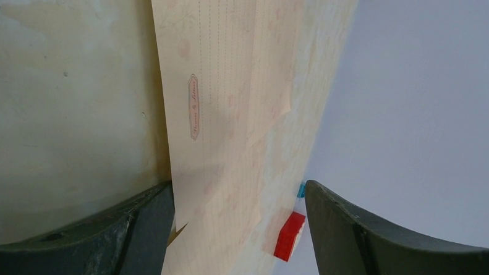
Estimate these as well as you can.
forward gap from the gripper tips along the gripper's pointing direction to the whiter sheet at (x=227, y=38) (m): 0.072
